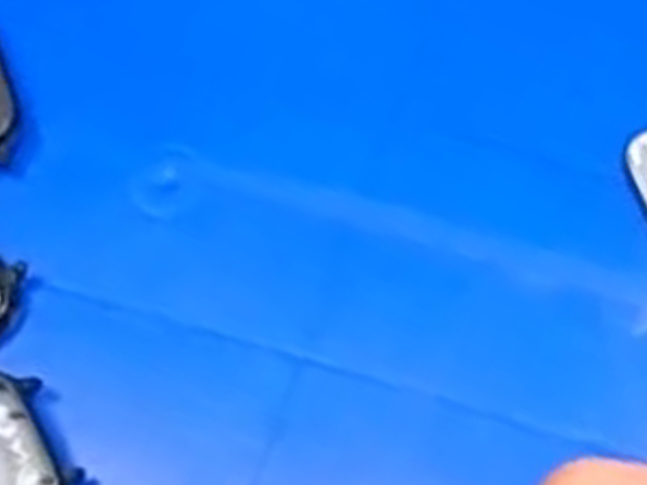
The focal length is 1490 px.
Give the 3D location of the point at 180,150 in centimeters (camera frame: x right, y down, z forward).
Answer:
(-3.3, -2.2, 35.3)

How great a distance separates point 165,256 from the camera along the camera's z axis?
344 mm

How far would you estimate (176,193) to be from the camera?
0.349 meters

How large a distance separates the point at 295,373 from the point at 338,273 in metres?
0.025

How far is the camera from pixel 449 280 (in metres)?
0.338

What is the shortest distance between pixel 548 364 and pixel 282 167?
7.8 centimetres

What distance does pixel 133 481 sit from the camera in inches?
12.99

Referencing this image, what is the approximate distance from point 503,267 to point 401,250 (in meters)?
0.024

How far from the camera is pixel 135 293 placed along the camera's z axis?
342mm

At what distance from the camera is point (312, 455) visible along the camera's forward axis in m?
0.324

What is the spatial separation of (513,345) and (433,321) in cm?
1.9

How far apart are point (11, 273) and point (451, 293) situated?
9.8cm

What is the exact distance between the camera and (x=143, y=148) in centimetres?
35.3

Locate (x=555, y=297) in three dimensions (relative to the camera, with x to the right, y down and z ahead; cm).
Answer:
(5.2, 1.3, 33.4)

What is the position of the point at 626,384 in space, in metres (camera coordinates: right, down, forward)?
(0.067, 0.031, 0.324)

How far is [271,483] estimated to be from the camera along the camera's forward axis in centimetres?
32.4

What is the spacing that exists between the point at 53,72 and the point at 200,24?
0.037m

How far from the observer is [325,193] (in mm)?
349
